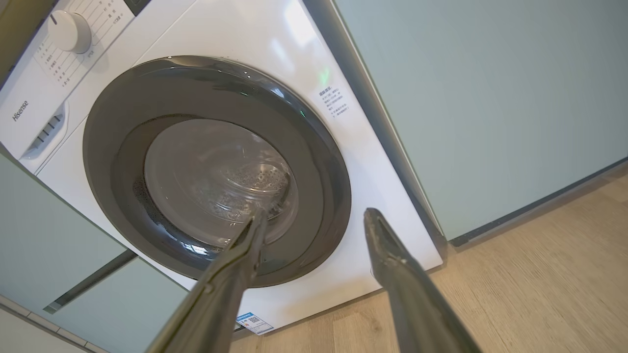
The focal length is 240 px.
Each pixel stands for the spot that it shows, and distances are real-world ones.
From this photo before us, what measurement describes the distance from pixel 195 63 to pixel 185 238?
1.204 ft

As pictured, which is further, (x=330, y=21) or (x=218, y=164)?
(x=218, y=164)

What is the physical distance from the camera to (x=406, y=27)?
35.9 cm

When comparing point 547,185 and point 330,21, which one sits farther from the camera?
point 547,185

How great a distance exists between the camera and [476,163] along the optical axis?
1.506 feet

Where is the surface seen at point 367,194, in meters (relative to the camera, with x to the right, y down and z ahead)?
(0.108, 0.039, 0.471)

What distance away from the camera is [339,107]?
0.392m

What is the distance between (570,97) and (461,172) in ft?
0.735

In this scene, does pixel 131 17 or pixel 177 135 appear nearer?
pixel 131 17

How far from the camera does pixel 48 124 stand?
40.8 cm

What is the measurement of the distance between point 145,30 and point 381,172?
43.8 centimetres

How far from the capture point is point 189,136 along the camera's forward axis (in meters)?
0.435

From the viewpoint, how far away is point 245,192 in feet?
1.635

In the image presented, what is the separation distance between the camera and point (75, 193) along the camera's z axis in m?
0.467

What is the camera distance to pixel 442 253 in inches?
24.05

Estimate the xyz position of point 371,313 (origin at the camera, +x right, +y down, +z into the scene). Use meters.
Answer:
(0.150, 0.352, 0.606)

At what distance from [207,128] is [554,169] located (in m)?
0.680

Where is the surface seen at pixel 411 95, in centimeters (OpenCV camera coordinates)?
(16.7, -13.3, 40.1)

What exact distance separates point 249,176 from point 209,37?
244mm

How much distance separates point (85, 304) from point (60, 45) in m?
0.704

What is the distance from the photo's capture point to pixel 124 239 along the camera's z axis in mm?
528

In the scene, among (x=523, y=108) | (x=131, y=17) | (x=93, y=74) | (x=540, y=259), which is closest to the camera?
(x=131, y=17)

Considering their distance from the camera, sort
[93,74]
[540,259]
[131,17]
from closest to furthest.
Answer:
[131,17], [93,74], [540,259]
